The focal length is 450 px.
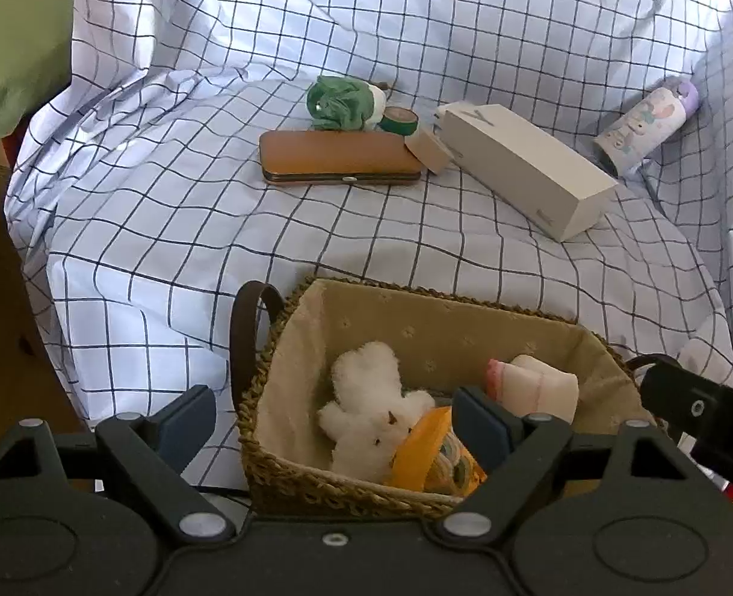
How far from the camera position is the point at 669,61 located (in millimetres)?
462

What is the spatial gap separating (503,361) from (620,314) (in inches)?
4.70

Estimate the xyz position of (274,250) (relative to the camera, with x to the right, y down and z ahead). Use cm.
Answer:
(-6.5, -3.4, 31.5)

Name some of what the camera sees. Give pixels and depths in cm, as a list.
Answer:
- fluffy white toy [372, 413]: 25.6 cm
- dark handle [249, 329]: 20.7 cm
- tan case [339, 167]: 38.6 cm
- patterned bottle [646, 127]: 46.6 cm
- white box [526, 170]: 38.5 cm
- green plush [339, 103]: 42.4 cm

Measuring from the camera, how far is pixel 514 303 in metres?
0.322

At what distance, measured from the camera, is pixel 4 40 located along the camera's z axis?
246mm

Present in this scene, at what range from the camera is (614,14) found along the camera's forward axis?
0.453 metres

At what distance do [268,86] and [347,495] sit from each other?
49.9 cm

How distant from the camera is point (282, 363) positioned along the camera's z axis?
231 mm

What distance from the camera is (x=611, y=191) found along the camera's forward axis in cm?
38.9

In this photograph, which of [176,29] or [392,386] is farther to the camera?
[176,29]

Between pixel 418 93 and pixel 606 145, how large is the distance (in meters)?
0.267

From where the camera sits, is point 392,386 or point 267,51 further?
point 267,51

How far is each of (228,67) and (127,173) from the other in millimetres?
222

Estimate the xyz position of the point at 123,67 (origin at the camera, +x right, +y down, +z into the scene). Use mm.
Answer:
(-246, -237, 367)

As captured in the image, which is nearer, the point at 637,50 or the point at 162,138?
the point at 162,138

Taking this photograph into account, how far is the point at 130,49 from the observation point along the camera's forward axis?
1.249ft

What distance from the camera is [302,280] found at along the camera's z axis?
309 mm
